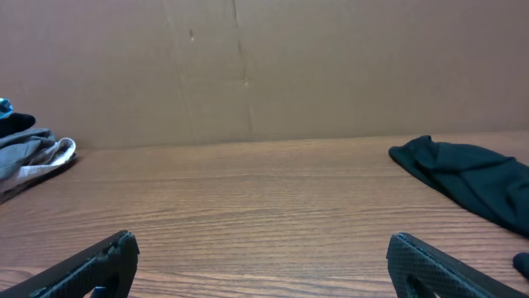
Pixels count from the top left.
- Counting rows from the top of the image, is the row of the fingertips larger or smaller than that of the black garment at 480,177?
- Larger
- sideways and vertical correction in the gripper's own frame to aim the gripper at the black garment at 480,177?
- Right by 30.2 centimeters, then down by 12.0 centimeters
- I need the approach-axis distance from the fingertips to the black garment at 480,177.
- 24.9 centimeters
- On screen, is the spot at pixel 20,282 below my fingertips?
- Yes
